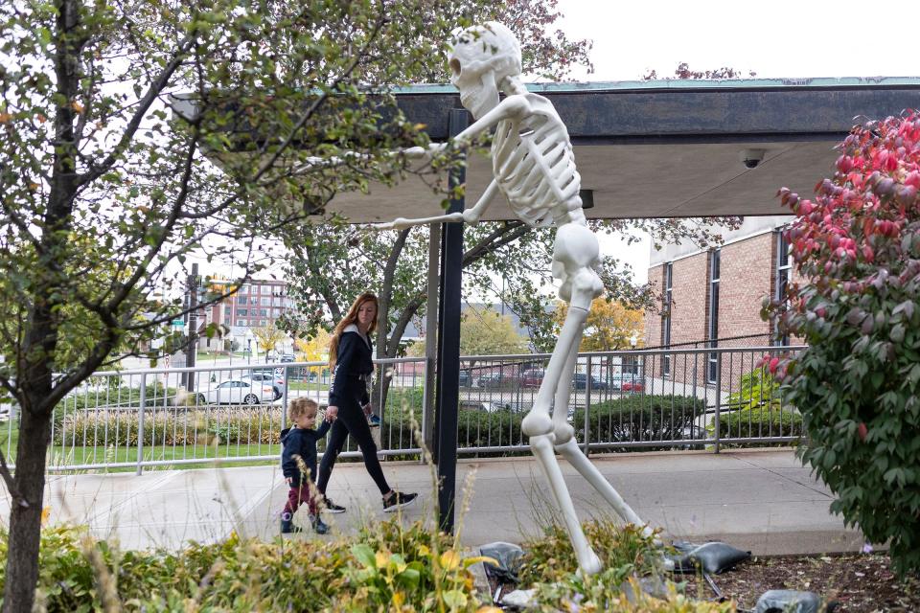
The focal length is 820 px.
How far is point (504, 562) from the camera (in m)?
4.629
